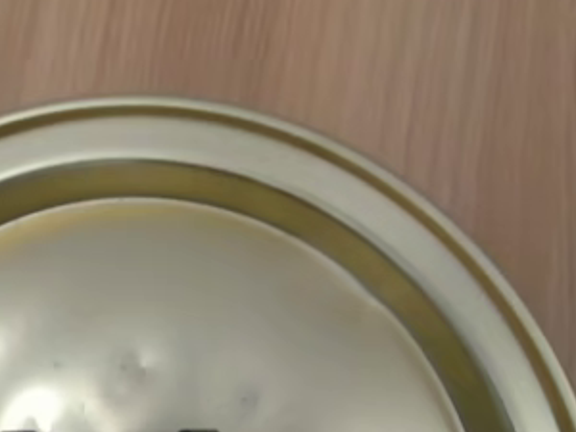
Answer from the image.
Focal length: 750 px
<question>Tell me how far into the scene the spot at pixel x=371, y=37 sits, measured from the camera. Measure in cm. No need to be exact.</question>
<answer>26 cm</answer>
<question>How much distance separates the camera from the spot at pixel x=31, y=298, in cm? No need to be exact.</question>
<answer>15 cm</answer>
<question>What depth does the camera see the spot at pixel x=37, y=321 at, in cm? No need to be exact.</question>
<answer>15 cm</answer>
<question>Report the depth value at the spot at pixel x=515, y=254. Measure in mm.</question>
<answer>248 mm</answer>
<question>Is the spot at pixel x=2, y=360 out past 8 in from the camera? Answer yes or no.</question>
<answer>no</answer>
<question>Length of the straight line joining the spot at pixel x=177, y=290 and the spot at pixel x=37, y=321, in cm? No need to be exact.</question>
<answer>3 cm</answer>
